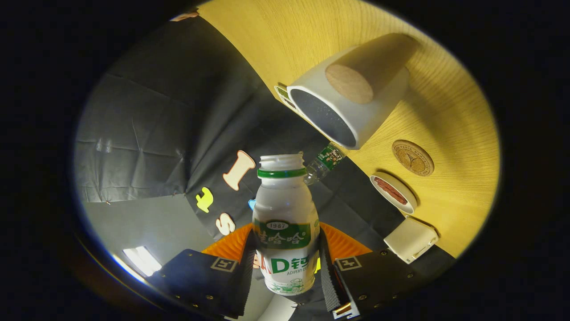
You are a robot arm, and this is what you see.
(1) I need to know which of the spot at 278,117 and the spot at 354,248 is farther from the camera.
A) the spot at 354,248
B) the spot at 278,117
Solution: B
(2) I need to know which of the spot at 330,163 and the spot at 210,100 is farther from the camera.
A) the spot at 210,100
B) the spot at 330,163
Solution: A
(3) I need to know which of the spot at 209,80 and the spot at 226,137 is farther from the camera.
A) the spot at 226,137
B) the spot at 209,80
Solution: A
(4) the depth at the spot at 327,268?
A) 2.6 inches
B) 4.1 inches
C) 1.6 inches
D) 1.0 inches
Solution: A
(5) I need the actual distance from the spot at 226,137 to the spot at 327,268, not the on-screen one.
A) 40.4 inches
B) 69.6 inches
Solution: A
